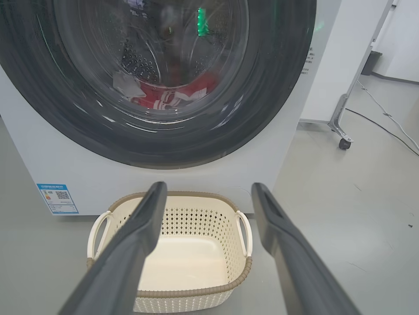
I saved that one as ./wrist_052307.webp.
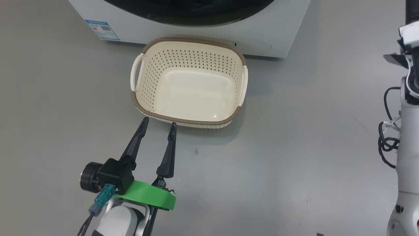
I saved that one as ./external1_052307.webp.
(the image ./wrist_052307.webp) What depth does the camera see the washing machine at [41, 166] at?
46.0 centimetres
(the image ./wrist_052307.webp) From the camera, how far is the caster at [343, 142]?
109.4 centimetres
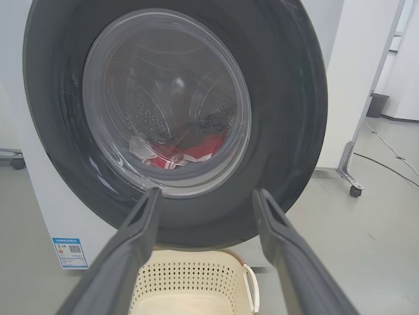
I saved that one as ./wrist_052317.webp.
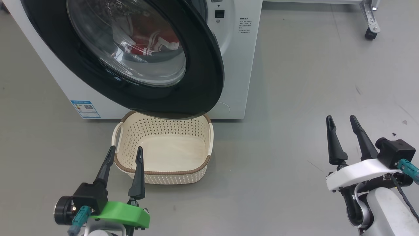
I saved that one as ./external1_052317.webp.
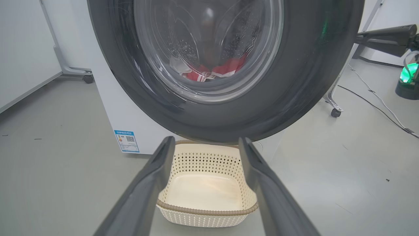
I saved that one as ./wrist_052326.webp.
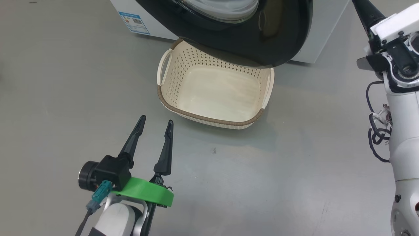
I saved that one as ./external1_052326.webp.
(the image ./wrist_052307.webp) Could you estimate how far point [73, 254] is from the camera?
50.1 centimetres
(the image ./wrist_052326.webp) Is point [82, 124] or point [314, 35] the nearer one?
Point [314, 35]
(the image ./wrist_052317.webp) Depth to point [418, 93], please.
276.5 centimetres
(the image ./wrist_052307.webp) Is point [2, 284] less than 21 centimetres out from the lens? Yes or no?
No
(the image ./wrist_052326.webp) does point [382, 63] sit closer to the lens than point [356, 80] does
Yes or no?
No
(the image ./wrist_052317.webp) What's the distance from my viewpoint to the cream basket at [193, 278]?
57.0 centimetres
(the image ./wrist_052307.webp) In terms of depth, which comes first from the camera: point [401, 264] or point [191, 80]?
Point [191, 80]
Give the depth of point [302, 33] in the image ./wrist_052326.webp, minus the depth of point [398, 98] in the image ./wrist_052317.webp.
-261.6 centimetres
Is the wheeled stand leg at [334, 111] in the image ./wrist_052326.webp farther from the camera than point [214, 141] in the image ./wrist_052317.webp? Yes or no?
Yes
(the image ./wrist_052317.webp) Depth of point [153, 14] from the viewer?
38.4 centimetres
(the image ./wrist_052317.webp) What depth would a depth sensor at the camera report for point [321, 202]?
106.5 centimetres
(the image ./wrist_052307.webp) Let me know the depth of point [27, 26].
30.8 centimetres
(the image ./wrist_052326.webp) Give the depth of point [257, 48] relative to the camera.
39.2 centimetres
